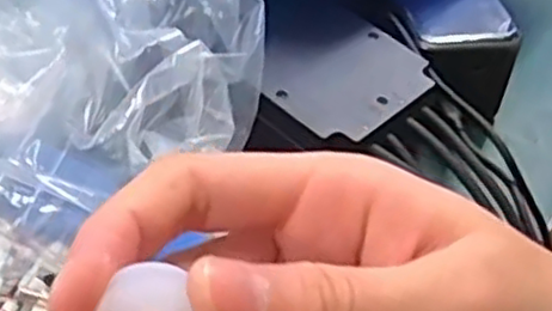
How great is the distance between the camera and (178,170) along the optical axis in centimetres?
16.5

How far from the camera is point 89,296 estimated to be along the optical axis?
14.3cm

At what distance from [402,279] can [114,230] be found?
0.186 feet

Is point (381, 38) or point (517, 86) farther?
point (517, 86)

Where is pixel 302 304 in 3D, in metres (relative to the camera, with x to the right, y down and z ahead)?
(0.005, 0.028, 0.147)

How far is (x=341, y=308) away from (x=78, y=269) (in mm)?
49

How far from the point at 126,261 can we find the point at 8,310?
0.149 meters

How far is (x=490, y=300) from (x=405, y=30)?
233 mm

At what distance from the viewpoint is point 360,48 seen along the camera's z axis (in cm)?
36.0

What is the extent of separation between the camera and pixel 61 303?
0.141 metres

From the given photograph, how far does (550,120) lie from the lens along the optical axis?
1.371 ft

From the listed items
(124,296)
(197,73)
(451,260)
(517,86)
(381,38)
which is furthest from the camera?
(517,86)

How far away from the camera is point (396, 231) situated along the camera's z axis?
0.571 ft

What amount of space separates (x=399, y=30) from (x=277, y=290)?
0.802ft

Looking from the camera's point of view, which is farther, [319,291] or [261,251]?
[261,251]

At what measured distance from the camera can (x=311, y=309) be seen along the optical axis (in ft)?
0.483

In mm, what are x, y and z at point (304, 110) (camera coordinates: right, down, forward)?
(11, -18, 325)

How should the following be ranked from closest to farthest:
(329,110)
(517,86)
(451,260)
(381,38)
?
(451,260)
(329,110)
(381,38)
(517,86)

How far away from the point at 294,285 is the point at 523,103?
1.012ft

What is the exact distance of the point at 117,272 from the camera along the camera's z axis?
144mm

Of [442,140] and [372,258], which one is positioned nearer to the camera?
[372,258]

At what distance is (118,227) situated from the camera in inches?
5.92

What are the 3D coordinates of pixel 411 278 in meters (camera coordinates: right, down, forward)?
(0.027, 0.024, 0.157)
